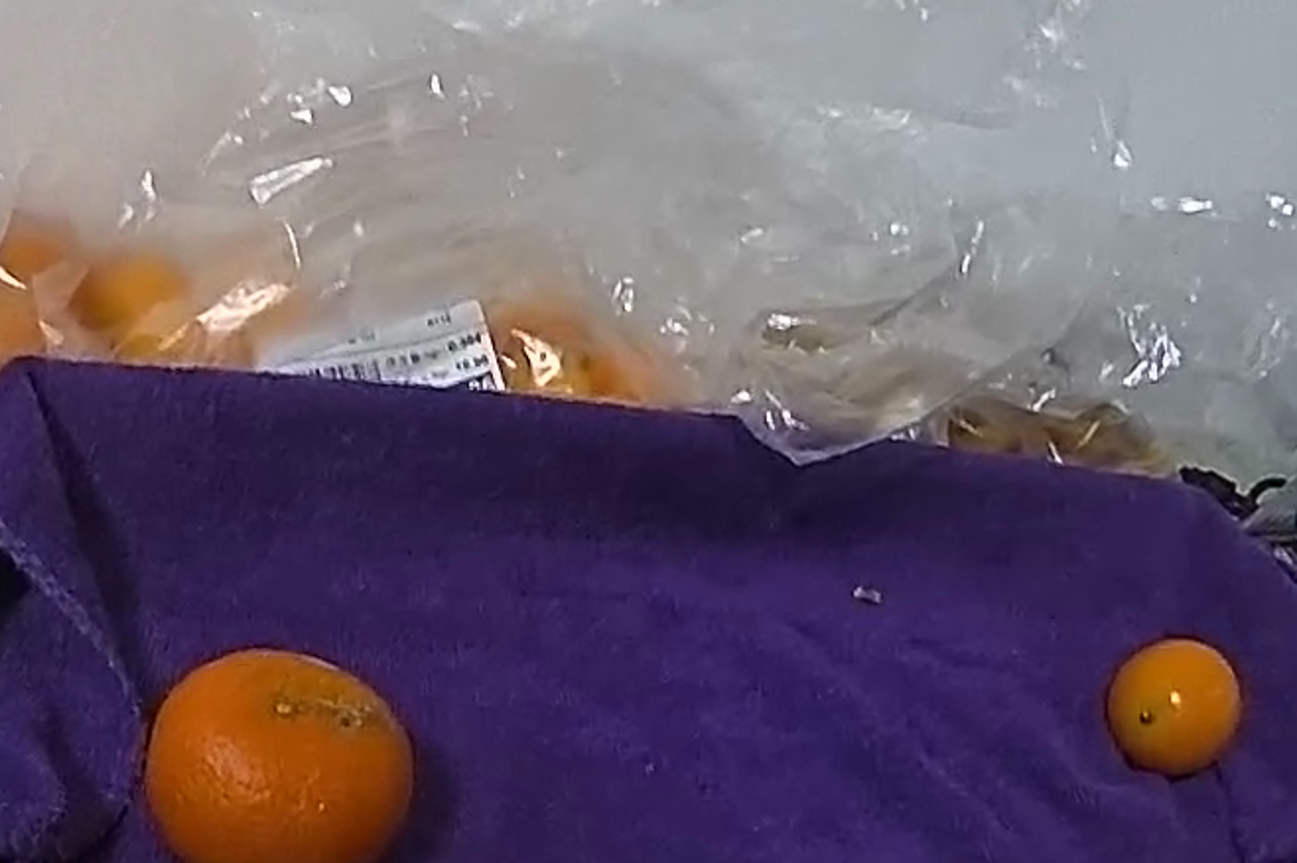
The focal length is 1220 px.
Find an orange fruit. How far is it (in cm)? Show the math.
Location: (282, 775)
Edge pixels: (148, 740), (407, 809)
Size in pixels = √((407 − 148)² + (809 − 740)²) = 268 px
Actual size ≈ 4.1 cm
Depth = focal length × actual size ÷ size in pixels = 1220 × 4.1 ÷ 268 = 18.7 cm
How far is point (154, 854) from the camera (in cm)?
18.7
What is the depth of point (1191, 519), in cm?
29.9
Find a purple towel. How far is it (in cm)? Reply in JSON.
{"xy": [686, 676], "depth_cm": 25.2}
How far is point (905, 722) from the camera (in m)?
0.25
